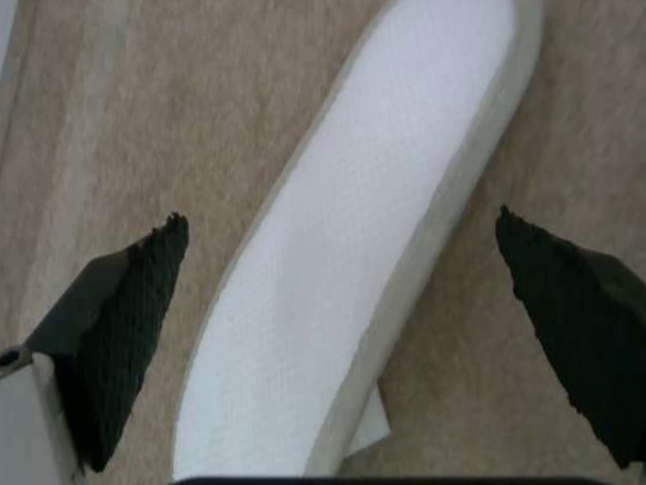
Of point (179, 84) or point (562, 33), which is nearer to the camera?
point (562, 33)

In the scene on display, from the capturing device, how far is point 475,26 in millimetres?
146

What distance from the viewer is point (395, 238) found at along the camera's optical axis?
0.458 feet

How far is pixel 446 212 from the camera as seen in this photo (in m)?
0.137

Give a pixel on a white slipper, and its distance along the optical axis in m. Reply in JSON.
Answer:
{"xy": [376, 207], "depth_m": 0.148}

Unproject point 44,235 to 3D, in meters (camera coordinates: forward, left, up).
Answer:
(0.368, 0.277, 0.005)

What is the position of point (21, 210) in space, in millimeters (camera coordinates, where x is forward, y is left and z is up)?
(403, 329, 26)

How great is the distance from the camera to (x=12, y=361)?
0.070 metres

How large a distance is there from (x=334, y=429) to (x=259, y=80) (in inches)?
6.73

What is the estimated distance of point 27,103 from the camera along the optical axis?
1.432ft

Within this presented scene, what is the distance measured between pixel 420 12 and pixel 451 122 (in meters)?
0.045

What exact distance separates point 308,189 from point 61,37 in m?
0.405

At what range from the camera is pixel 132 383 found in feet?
0.289

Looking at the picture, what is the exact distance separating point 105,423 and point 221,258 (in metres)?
0.165

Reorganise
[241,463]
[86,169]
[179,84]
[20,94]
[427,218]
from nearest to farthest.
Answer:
[427,218] < [241,463] < [179,84] < [86,169] < [20,94]

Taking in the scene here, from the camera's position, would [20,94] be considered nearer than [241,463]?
No

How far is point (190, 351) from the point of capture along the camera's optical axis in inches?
9.53

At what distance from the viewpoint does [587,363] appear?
0.090m
